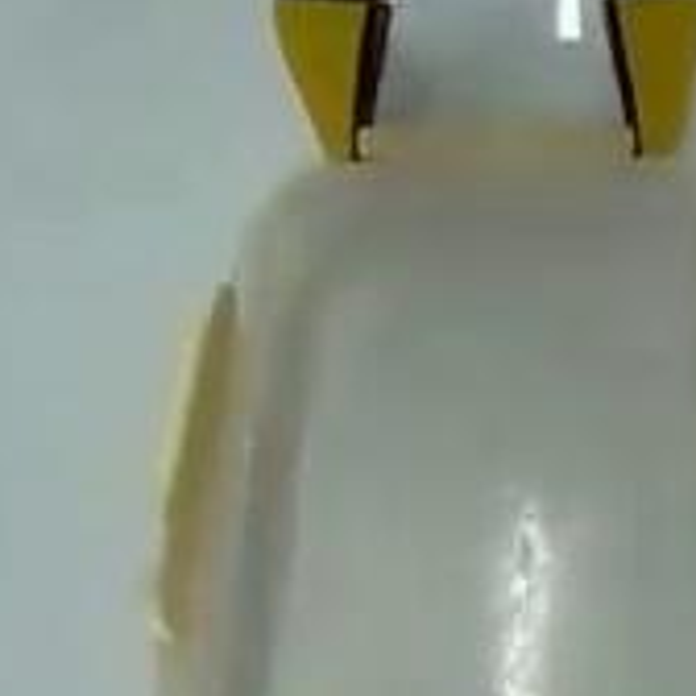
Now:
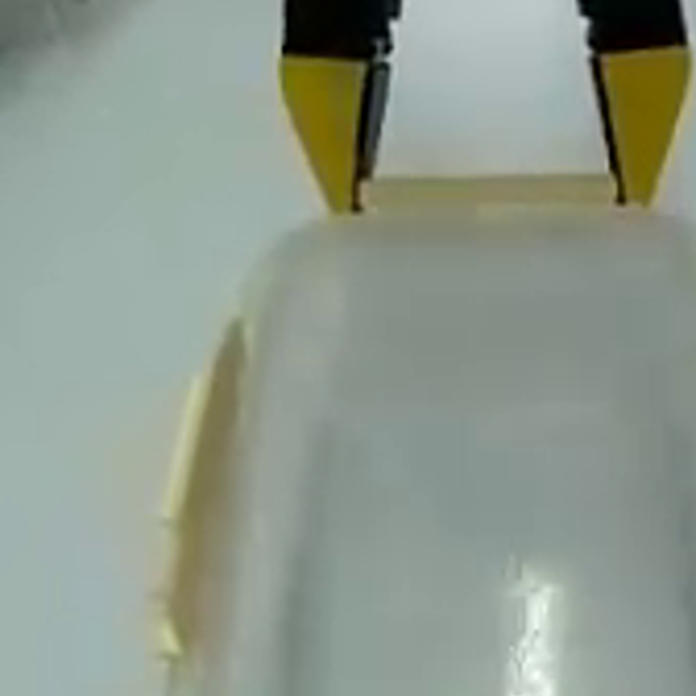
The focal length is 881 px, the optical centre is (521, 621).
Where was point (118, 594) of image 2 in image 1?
out of view
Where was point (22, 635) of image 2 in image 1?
out of view
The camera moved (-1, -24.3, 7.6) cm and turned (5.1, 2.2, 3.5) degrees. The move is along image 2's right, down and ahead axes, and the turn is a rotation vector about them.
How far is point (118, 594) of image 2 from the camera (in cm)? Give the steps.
In image 1: out of view, so can't triangulate
Depth by eye ≈ 22.7 cm
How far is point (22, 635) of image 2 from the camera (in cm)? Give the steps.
In image 1: out of view, so can't triangulate
Depth by eye ≈ 22.2 cm
